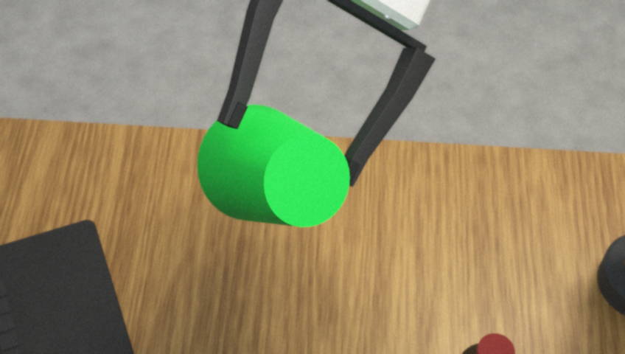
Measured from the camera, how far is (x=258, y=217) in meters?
0.662

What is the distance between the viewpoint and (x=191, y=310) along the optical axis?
3.169ft

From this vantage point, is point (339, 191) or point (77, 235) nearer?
point (339, 191)

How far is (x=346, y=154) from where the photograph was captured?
699mm

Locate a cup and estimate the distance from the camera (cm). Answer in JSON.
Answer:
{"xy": [272, 170], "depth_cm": 62.0}

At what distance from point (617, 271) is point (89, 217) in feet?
1.746

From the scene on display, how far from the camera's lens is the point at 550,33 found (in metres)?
2.471

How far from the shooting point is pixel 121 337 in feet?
3.069

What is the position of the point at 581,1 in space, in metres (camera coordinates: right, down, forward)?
(0.687, -0.448, 2.536)

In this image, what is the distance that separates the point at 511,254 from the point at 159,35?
1.616 m

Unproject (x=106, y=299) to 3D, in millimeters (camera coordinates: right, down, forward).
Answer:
(-199, 119, 958)

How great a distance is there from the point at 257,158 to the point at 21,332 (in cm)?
42.0

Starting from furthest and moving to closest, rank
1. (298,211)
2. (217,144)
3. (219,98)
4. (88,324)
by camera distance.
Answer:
(219,98) → (88,324) → (217,144) → (298,211)

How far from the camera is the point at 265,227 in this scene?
1021 mm

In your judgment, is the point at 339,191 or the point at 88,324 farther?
the point at 88,324

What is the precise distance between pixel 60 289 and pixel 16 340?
0.064m

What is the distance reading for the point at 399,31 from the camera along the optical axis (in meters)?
0.693

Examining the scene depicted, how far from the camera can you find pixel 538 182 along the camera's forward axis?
105.8 cm
